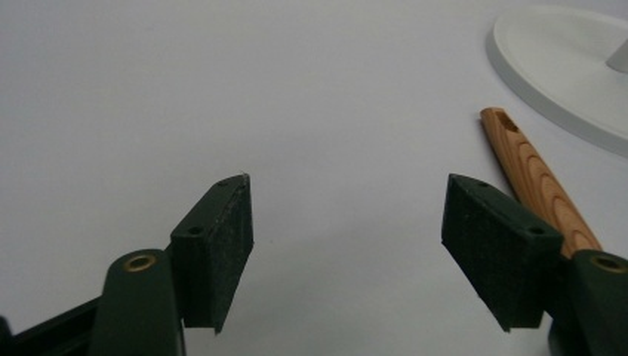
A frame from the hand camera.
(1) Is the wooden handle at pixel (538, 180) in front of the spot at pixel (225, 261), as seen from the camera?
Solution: nope
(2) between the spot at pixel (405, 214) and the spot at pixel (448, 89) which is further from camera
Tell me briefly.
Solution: I'd go with the spot at pixel (448, 89).
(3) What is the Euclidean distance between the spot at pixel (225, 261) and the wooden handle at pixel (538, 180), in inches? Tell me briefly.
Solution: ~6.5in
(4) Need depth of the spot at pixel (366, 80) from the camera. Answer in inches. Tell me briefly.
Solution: It's roughly 9.2in from the lens.
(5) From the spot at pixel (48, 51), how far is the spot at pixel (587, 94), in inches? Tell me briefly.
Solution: Roughly 15.3in in a straight line.
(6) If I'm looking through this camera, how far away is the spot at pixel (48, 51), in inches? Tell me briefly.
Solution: It's about 8.6in away.
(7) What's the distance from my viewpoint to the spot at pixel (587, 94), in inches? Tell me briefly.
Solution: 9.4in or so.
